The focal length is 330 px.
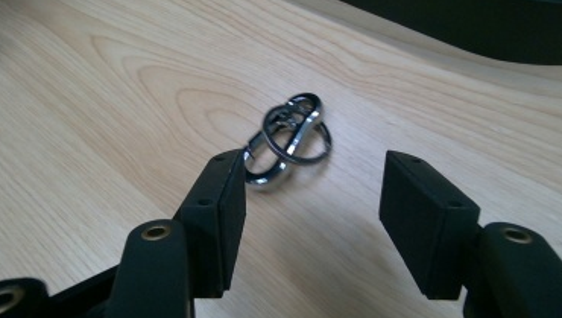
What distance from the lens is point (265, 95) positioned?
0.15m

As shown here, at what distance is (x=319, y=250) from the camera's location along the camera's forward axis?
0.388 ft

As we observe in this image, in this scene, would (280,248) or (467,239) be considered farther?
(280,248)

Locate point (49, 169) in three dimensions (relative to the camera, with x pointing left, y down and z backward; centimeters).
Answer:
(10.7, 0.5, -15.3)

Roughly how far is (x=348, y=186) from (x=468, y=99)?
0.212 ft

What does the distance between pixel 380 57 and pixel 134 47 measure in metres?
0.13

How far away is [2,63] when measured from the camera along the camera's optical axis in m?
0.19

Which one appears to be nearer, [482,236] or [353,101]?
[482,236]

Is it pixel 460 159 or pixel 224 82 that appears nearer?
pixel 460 159

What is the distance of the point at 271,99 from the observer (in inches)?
6.02

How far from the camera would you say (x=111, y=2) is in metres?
0.21

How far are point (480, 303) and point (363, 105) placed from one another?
0.10 meters

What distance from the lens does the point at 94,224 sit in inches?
5.36

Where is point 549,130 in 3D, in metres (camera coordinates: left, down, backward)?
(-0.105, -0.011, -0.127)

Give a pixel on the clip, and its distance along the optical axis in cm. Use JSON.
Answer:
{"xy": [289, 139], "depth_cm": 13.1}

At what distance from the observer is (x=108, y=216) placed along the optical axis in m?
0.14

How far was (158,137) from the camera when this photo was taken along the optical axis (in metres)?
0.15

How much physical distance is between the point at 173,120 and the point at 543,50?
16.2 cm
